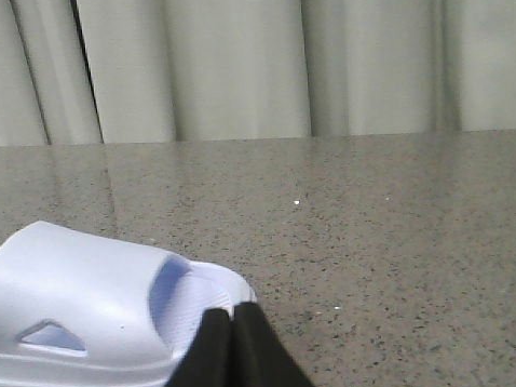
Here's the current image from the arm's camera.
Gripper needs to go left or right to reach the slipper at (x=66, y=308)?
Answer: left
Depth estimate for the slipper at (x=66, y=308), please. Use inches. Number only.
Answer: 9.4
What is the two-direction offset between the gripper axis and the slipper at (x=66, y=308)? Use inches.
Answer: left: 2.9 and down: 2.3
